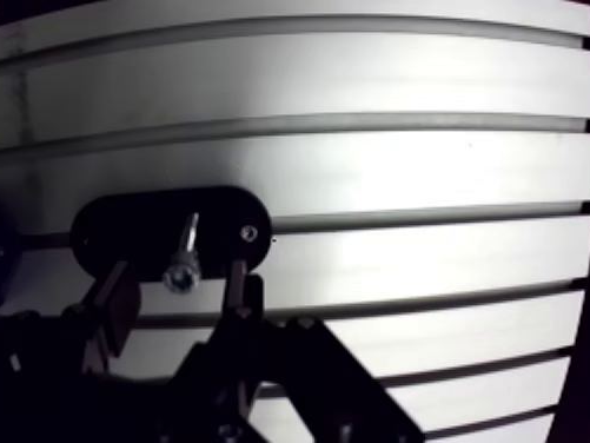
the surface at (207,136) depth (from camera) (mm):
221
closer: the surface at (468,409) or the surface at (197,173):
surface at (197,173)
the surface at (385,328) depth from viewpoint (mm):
246
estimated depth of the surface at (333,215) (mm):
235
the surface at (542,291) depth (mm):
253
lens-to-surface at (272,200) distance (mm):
224
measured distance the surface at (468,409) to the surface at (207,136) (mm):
234
